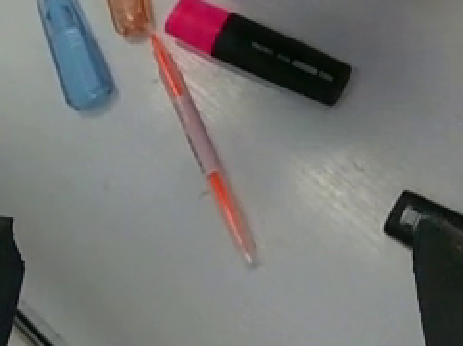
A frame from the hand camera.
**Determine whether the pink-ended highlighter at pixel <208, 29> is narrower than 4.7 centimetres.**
Yes.

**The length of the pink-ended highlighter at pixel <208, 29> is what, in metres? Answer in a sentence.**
The physical length of the pink-ended highlighter at pixel <208, 29> comes to roughly 0.105 metres.

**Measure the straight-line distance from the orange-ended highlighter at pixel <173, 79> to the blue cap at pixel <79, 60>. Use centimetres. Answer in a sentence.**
The blue cap at pixel <79, 60> lies at a distance from the orange-ended highlighter at pixel <173, 79> of about 5.7 centimetres.

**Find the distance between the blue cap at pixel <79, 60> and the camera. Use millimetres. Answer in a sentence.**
In this image, the depth of the blue cap at pixel <79, 60> is roughly 430 millimetres.

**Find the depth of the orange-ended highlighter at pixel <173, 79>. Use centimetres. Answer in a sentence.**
The distance from the camera to the orange-ended highlighter at pixel <173, 79> is 42.1 centimetres.

